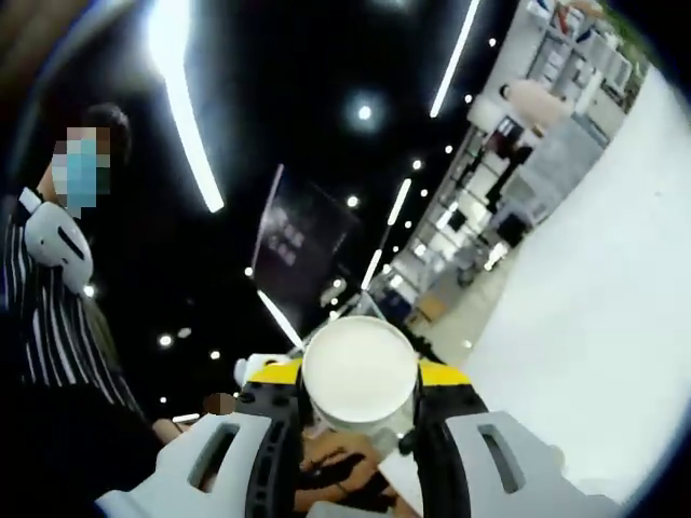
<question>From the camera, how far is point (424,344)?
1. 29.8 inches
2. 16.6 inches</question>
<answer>1</answer>
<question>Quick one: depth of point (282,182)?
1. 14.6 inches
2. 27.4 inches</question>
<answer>2</answer>
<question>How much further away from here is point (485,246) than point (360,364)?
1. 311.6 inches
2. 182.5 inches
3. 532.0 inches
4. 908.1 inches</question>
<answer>2</answer>
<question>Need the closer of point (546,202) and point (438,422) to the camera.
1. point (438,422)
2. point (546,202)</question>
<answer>1</answer>
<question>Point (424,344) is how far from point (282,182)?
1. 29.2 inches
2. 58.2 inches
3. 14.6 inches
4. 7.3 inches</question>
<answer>1</answer>
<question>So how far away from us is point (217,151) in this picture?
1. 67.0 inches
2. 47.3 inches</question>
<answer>1</answer>
